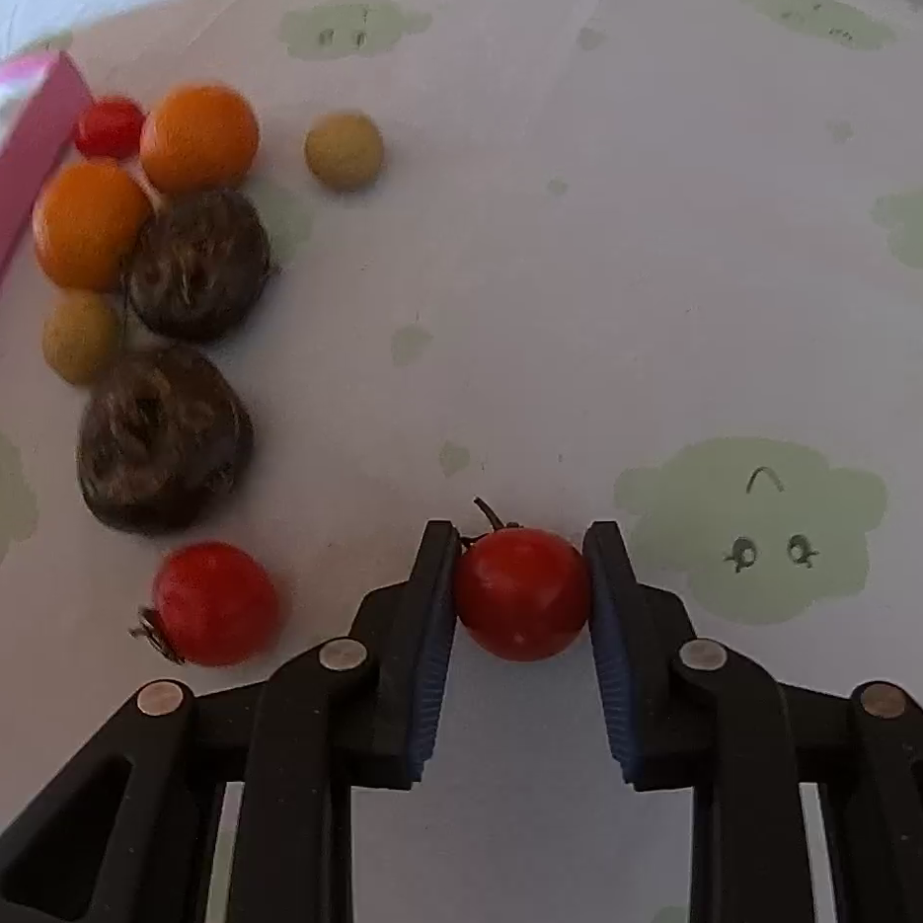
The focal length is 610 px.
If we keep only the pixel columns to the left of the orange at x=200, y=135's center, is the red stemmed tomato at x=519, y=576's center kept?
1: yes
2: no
2: no
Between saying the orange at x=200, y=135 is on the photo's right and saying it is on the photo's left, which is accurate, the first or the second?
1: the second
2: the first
1: the second
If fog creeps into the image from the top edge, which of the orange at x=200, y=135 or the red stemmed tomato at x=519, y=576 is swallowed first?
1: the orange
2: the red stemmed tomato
1: the orange
